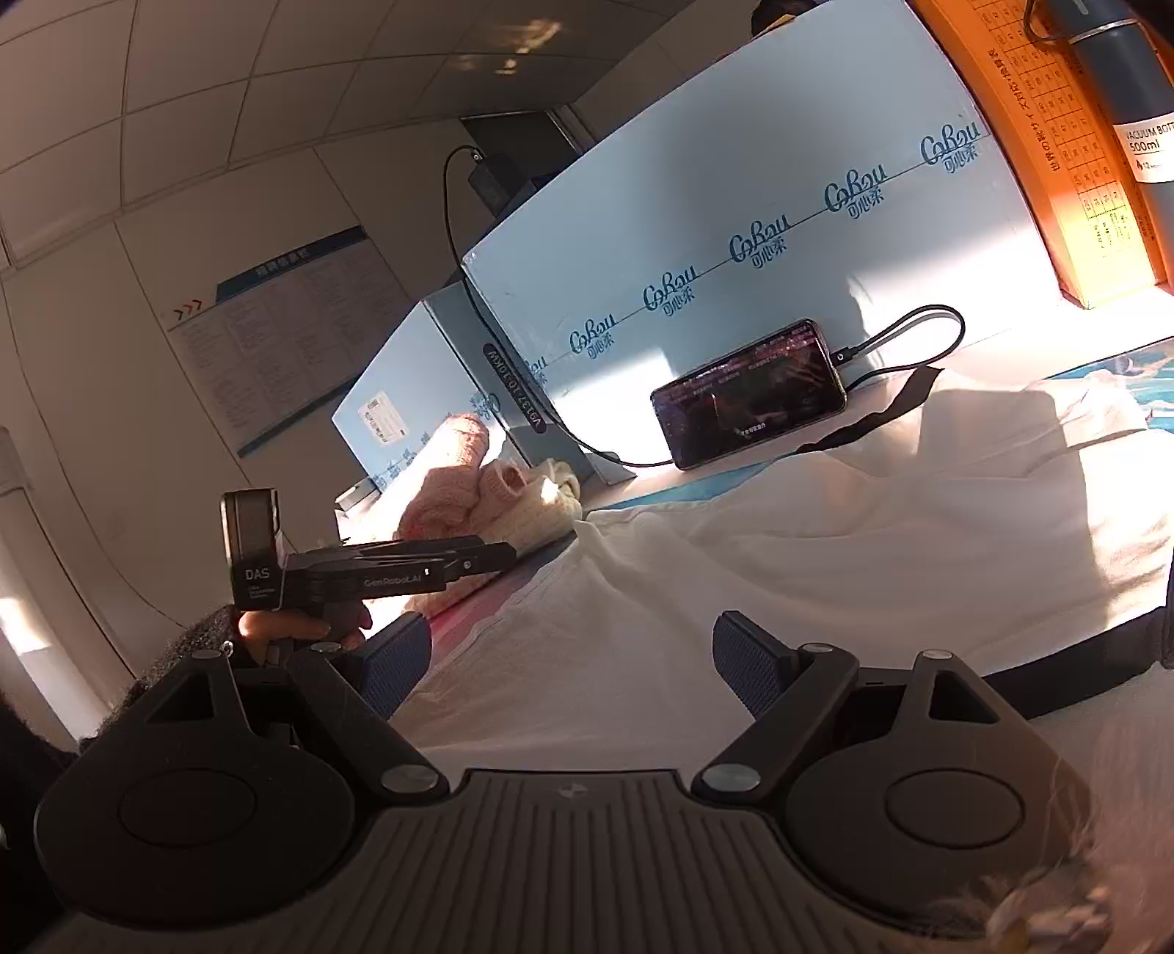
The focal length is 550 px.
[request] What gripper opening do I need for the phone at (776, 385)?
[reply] 7.6 centimeters
